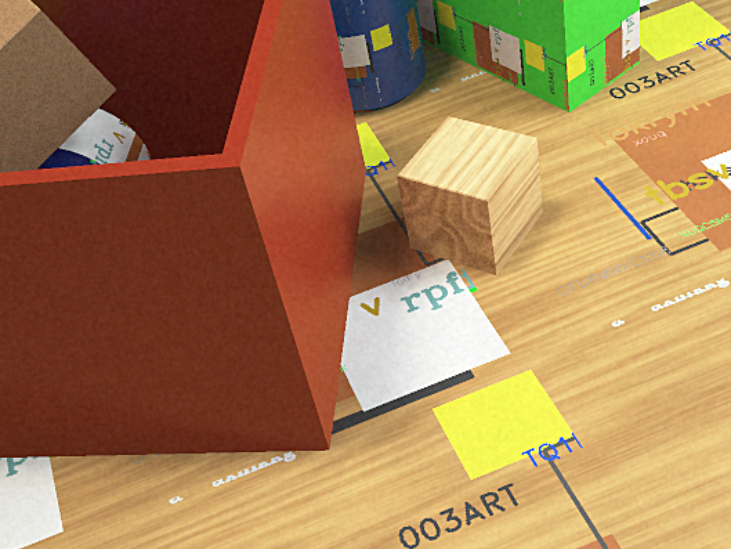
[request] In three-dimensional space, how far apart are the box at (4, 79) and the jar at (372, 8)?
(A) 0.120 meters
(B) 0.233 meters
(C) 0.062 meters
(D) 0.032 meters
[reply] B
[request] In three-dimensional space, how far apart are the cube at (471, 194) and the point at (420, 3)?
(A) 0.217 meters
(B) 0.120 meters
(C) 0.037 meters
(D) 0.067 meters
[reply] A
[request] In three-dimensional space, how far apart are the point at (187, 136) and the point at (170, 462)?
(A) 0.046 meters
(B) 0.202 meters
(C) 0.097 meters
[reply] B
